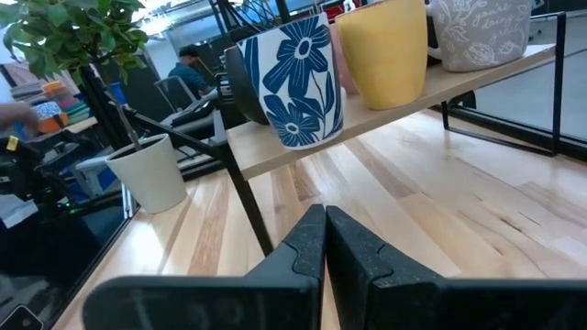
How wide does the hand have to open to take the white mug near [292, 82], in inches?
3.0

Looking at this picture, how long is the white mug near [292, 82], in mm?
108

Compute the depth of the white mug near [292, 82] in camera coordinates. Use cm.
25.8

